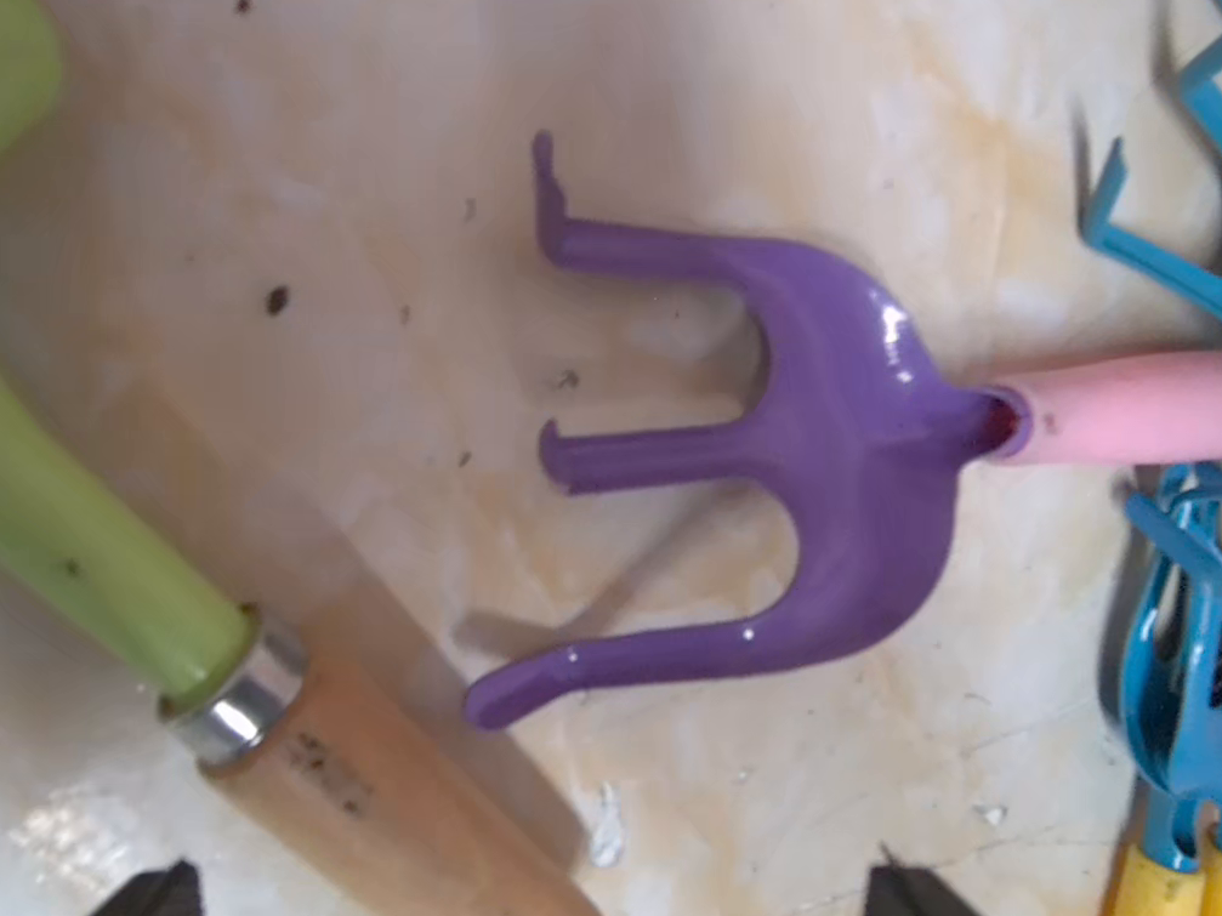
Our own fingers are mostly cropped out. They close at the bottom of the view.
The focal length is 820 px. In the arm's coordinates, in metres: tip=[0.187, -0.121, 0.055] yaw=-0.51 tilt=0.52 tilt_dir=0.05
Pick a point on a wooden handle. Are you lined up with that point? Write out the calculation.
Wooden handle: at (420, 838)
Going straight down, the gripper lands at: (444, 783)
Error right in the image ≈ -0.005 m
Error up in the image ≈ -0.006 m
Image right, in the arm's axes = (cos(yaw), sin(yaw)) = (cos(-0.51), sin(-0.51)) = (0.873, -0.488)
Image up, in the arm's axes = (-sin(yaw), cos(yaw)) = (0.488, 0.873)
Move = error right × image right + error up × image up = -0.005 × (0.873, -0.488) + (-0.006) × (0.488, 0.873) = (-0.007, -0.003) m
New position = tip + move = (0.187, -0.121) + (-0.007, -0.003) = (0.180, -0.124) m
Distance to move = √((-0.007)² + (-0.003)²) = 0.008 m
Lined up (within 0.02 m)? 0.008 < 0.02, so yes
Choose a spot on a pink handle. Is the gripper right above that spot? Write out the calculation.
Pink handle: at (1159, 410)
Going straight down, the gripper lands at: (444, 783)
Error right in the image ≈ 0.163 m
Error up in the image ≈ 0.041 m
Image right, in the arm's axes = (cos(yaw), sin(yaw)) = (cos(-0.51), sin(-0.51)) = (0.873, -0.488)
Image up, in the arm's axes = (-sin(yaw), cos(yaw)) = (0.488, 0.873)
Move = error right × image right + error up × image up = 0.163 × (0.873, -0.488) + 0.041 × (0.488, 0.873) = (0.162, -0.044) m
New position = tip + move = (0.187, -0.121) + (0.162, -0.044) = (0.349, -0.165) m
Distance to move = √(0.162² + (-0.044)²) = 0.168 m
Lined up (within 0.02 m)? 0.168 ≥ 0.02, so no
